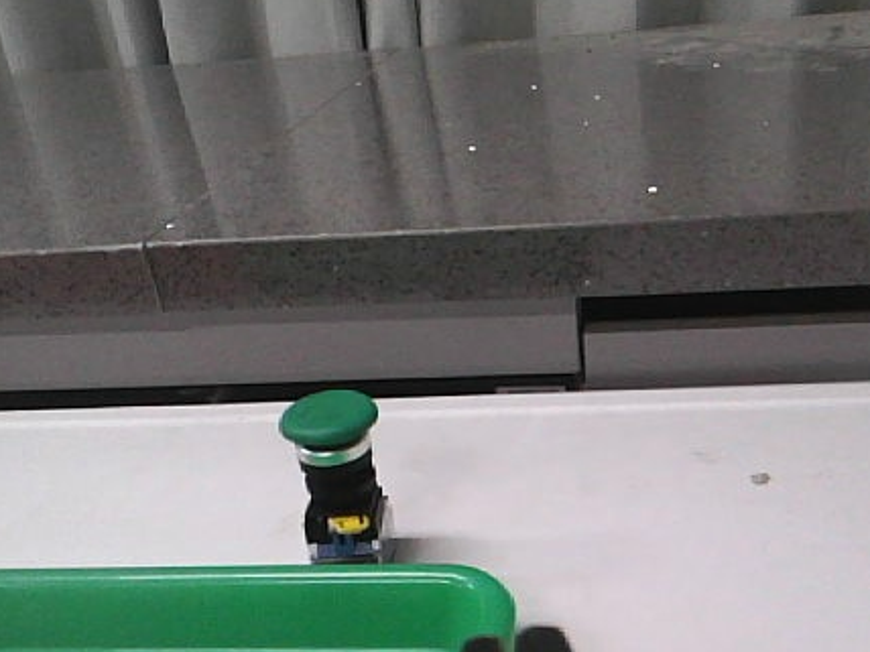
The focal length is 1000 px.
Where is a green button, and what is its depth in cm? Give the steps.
Location: (328, 419)
Edge pixels: (281, 420), (375, 420)
Apparent size = 375 - 281 = 94 px
True size ~ 3.6 cm
Depth = focal length * true size / apparent size = 1000 * 3.6 / 94 = 38.3 cm
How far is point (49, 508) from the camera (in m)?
0.498
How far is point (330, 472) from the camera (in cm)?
38.8
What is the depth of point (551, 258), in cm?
50.9
